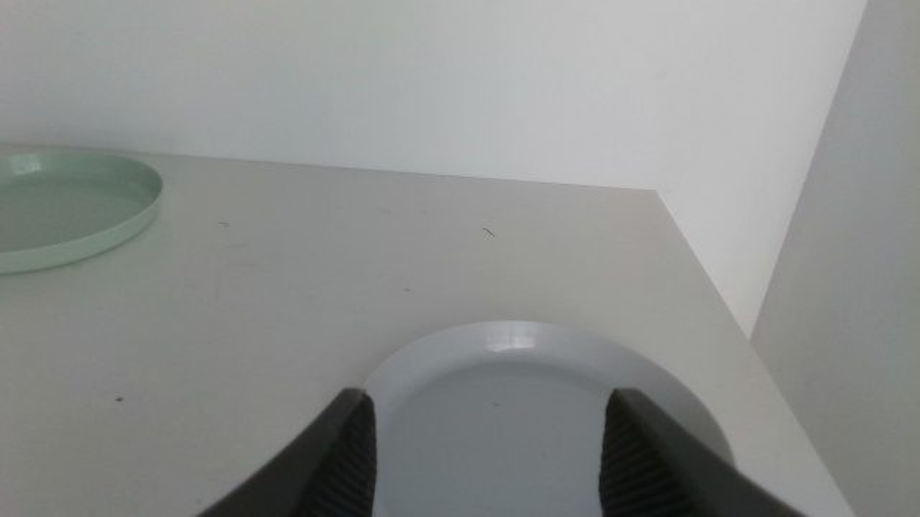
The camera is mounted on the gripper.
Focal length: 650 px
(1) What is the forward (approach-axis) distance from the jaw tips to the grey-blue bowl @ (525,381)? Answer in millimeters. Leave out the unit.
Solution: 225
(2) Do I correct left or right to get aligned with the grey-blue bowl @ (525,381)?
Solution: right
